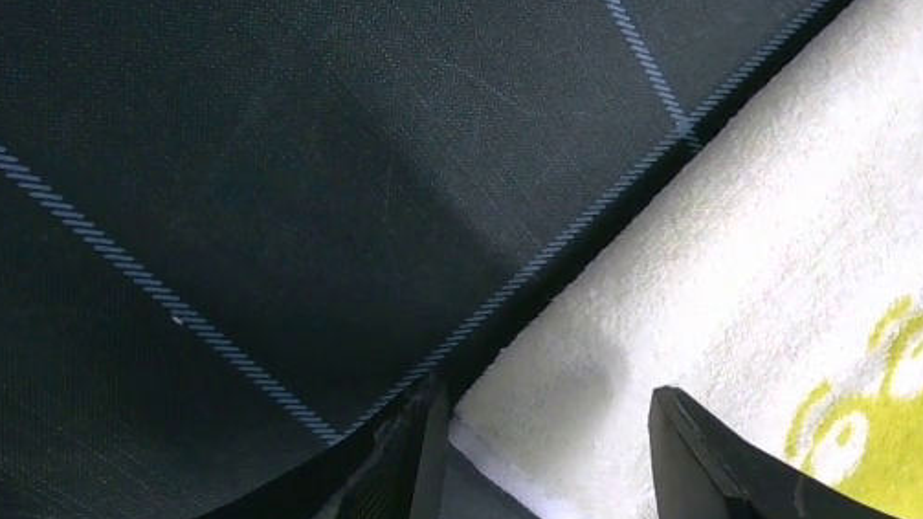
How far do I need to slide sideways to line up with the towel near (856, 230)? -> right: 0.082 m
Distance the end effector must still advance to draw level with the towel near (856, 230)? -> 0.056 m
